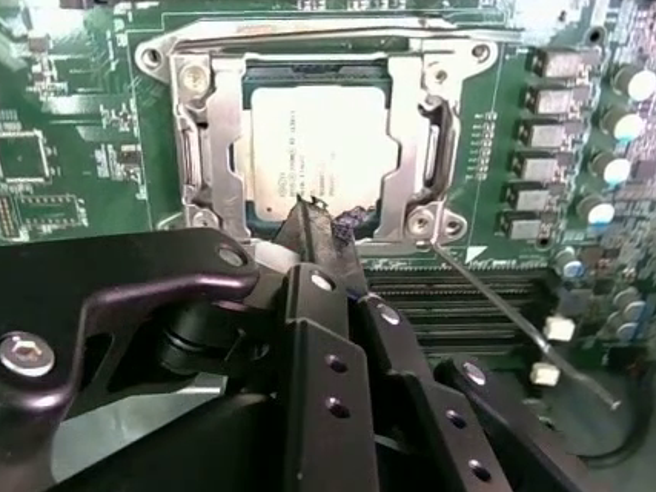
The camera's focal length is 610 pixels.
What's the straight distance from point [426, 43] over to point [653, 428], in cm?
15.5 cm
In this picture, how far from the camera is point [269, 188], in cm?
18.8 cm
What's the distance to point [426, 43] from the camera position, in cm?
17.6 cm
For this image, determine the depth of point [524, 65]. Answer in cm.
18.4 cm
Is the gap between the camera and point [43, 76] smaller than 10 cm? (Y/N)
N
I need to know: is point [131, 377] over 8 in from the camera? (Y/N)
N
